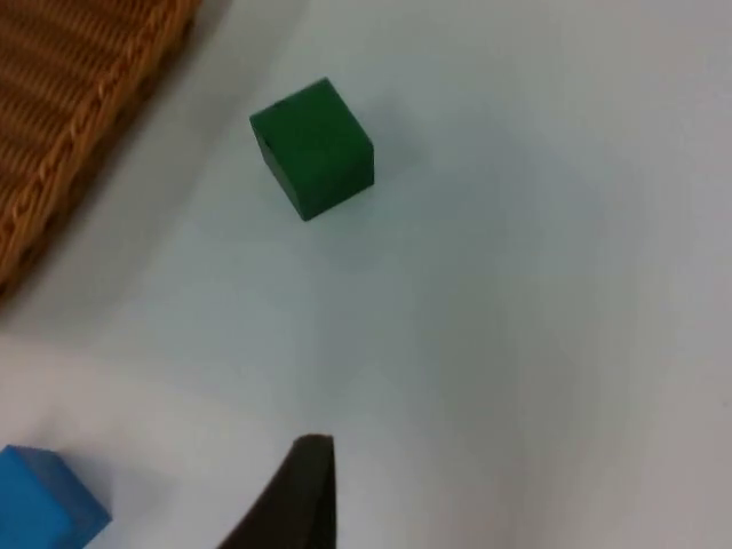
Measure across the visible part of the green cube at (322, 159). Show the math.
True span ≈ 6.4 cm
Opposite edges: (287, 98), (345, 199)
Apparent span = √((345 - 287)² + (199 - 98)²) = 116 px
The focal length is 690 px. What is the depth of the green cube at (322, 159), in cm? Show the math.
Distance = focal length × true span / apparent span = 690 × 6.4 / 116 = 38.1 cm
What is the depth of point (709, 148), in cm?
41.5
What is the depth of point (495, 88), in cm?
43.0
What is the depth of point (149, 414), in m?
0.374
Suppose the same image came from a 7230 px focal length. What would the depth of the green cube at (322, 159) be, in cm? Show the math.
Distance = focal length × true span / apparent span = 7230 × 6.4 / 116 = 398.9 cm
